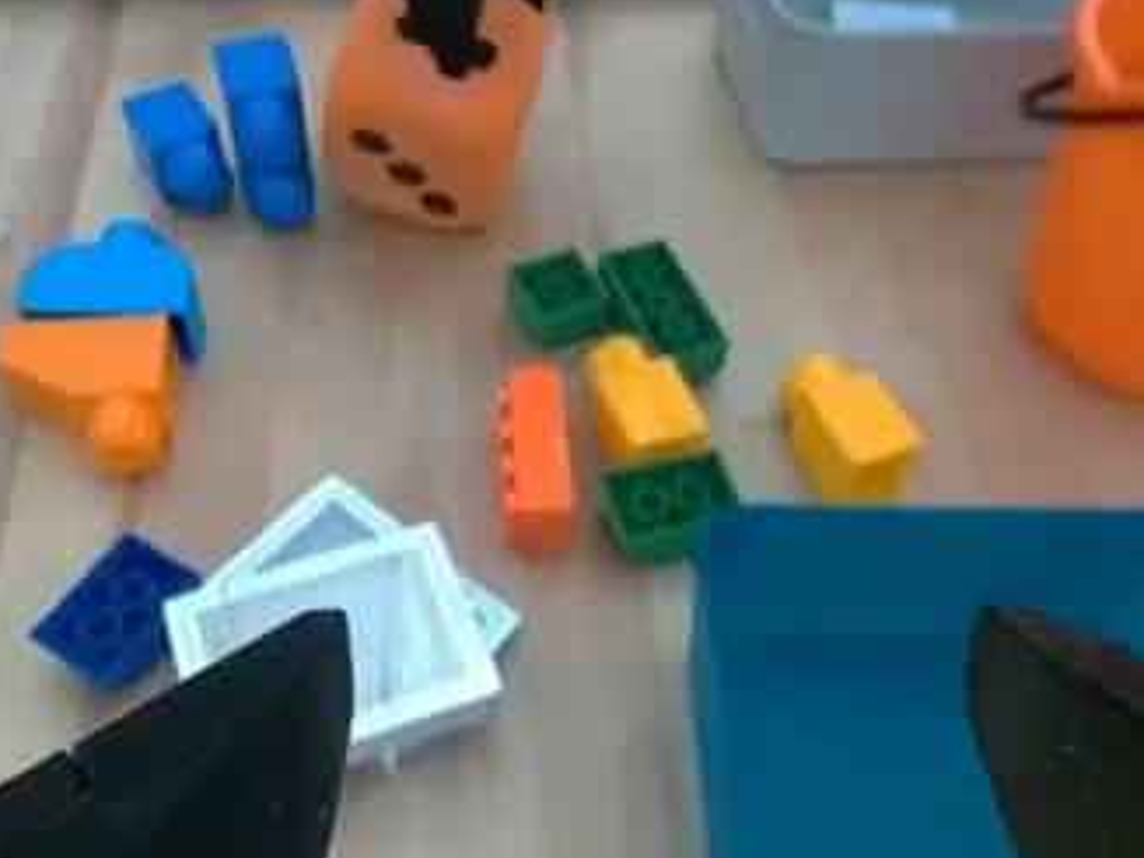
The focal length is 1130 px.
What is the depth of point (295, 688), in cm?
8.7
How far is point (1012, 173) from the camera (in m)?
0.56
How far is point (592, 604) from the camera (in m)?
0.41
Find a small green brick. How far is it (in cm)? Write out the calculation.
Location: (669, 492)
Edges: (613, 521), (737, 498)
Span in the image = sqrt((737 - 613)**2 + (521 - 498)**2) = 126 px
True span ~ 4.6 cm
Distance = focal length * true span / span in the image = 1130 * 4.6 / 126 = 41.3 cm
